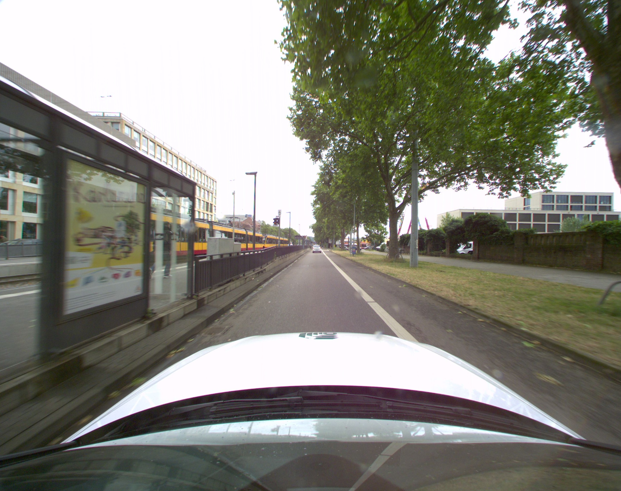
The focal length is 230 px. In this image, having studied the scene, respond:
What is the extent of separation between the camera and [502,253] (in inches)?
761

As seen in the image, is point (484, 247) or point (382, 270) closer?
point (382, 270)

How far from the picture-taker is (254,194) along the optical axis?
11.1m

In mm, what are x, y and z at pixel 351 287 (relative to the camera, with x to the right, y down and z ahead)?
(1336, 1545, 8467)

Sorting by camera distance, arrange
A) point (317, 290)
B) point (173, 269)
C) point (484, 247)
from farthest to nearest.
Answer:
1. point (484, 247)
2. point (317, 290)
3. point (173, 269)

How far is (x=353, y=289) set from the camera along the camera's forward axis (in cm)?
802

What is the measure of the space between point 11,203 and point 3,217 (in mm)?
2082

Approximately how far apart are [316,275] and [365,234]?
2715 inches

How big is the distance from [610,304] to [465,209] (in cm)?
8466

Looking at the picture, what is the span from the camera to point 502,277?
34.5 ft

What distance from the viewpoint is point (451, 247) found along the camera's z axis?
26.6m

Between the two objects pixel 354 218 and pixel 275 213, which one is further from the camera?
pixel 354 218

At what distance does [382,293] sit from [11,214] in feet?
141

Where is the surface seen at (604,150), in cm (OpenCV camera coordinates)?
(614, -195, 492)

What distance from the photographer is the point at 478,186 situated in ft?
62.8

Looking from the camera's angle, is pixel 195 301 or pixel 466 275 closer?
pixel 195 301

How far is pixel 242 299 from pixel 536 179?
21461mm

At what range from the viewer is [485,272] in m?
11.7

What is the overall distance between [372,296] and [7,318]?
7.29 m

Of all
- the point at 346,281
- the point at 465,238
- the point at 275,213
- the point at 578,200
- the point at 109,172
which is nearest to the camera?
the point at 109,172

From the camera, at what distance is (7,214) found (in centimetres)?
2697

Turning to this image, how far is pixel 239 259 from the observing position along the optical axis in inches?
332

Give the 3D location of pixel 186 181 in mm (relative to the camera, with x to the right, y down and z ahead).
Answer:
(-2690, -1292, 4889)
